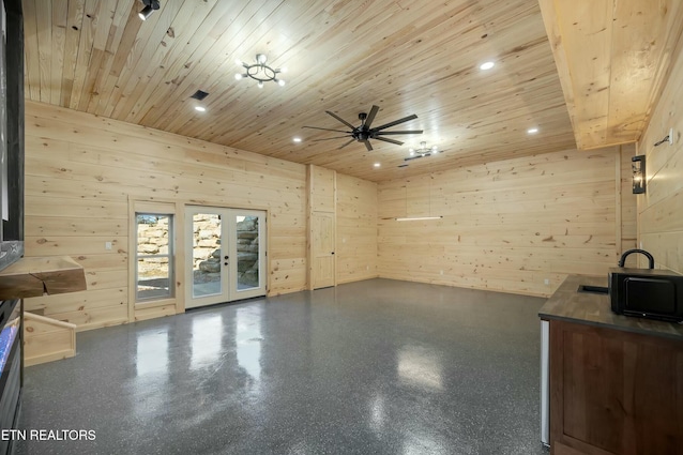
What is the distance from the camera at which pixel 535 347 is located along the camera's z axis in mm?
3502

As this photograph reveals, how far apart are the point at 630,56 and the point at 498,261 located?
222 inches

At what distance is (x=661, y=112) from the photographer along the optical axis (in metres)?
2.59

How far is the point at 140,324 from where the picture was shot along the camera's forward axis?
4.54m

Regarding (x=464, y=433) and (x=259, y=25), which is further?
(x=259, y=25)

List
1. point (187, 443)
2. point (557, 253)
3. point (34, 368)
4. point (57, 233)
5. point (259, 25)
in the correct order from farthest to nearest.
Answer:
1. point (557, 253)
2. point (57, 233)
3. point (34, 368)
4. point (259, 25)
5. point (187, 443)

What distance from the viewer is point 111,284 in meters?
4.53

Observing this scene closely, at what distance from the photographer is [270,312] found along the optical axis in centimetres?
525

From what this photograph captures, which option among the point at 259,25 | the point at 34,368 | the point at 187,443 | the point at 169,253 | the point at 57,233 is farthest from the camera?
the point at 169,253

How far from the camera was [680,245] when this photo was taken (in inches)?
73.8

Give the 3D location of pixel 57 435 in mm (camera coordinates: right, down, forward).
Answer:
(-2009, 1468, 2064)

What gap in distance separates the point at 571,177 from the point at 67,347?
8.75 m

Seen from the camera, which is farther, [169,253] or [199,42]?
[169,253]

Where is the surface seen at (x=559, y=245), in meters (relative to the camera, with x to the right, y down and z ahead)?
(4.66, 0.39, 6.24)

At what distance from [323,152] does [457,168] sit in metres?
3.71

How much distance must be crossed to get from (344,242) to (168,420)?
21.4ft

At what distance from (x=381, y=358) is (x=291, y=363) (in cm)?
99

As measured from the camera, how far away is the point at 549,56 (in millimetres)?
2924

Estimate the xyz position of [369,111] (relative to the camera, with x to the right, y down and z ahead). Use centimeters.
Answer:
(38, -155, 392)

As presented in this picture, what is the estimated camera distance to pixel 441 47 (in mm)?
2819

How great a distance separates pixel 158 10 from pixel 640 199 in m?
6.20

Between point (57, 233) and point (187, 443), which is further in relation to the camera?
point (57, 233)

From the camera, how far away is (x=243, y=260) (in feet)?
20.4
